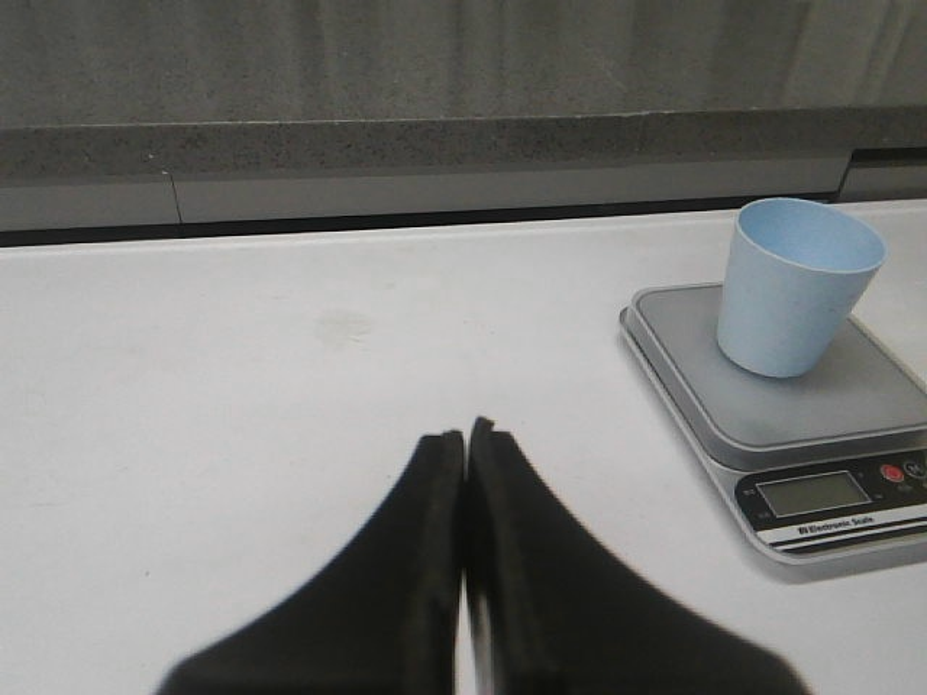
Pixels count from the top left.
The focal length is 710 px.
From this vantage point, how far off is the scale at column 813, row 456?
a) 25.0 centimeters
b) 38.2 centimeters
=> b
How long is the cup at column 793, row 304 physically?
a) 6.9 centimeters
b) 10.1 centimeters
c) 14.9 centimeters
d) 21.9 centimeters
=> b
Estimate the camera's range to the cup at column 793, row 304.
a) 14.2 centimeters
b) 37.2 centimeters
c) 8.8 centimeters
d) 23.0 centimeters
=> b
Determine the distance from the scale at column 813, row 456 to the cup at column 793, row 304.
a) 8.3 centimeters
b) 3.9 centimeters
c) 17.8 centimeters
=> a
